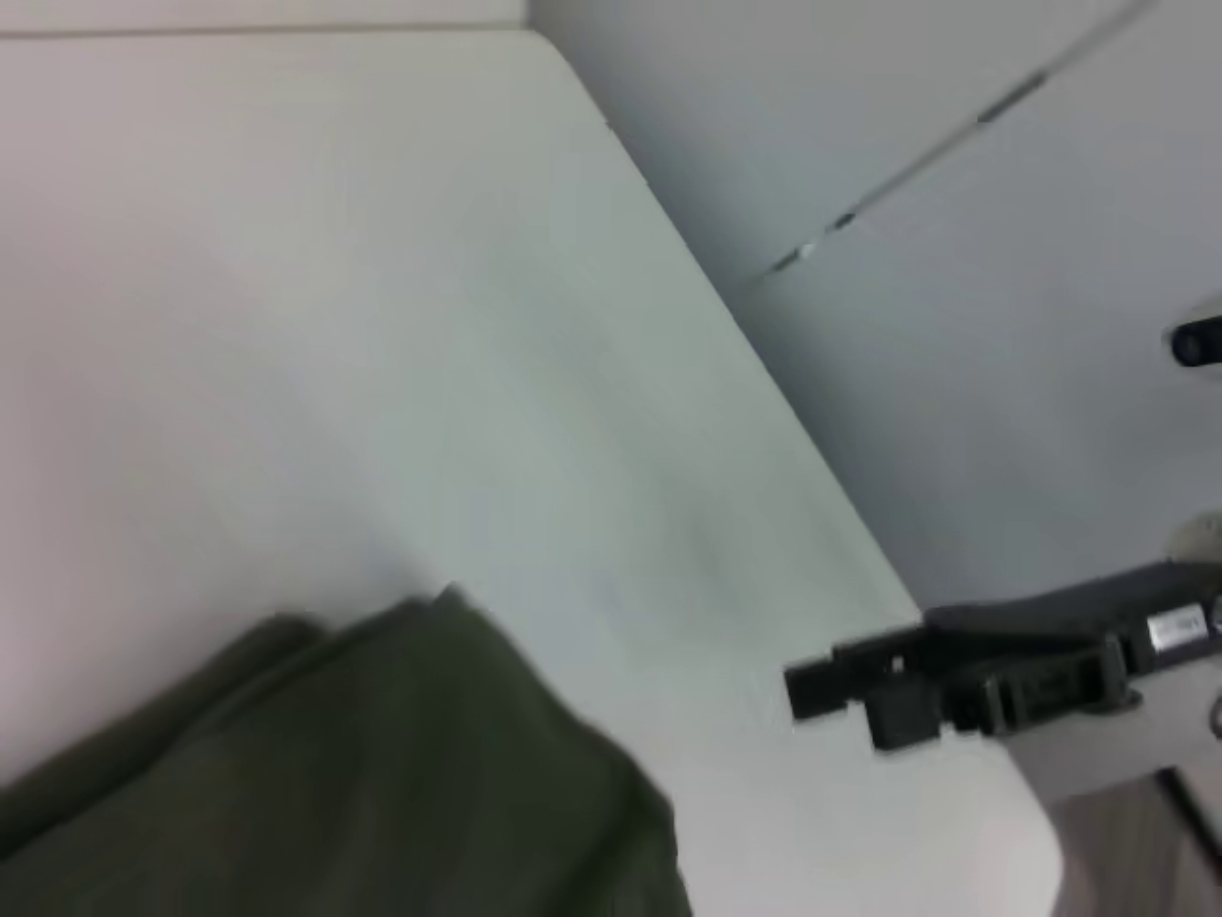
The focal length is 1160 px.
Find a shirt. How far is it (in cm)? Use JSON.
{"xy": [361, 784], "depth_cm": 31.8}
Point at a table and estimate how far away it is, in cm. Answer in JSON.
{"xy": [380, 346], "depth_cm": 47.2}
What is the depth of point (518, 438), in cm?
50.5
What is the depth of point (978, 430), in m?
0.668
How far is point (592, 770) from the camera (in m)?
0.379
